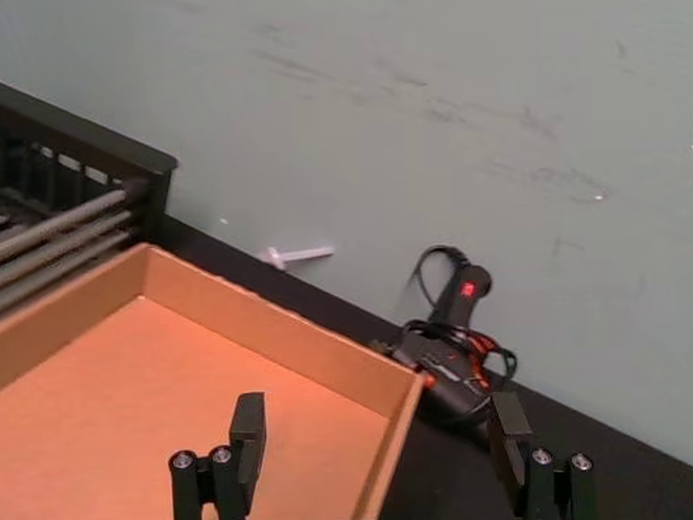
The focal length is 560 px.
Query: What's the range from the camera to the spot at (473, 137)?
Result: About 377 mm.
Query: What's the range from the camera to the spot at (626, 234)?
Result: About 362 mm.
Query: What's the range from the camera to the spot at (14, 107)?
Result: About 378 mm.
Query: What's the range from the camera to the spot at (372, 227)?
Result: About 431 mm.
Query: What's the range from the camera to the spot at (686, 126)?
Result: About 326 mm.
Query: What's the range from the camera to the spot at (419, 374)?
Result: About 335 mm.
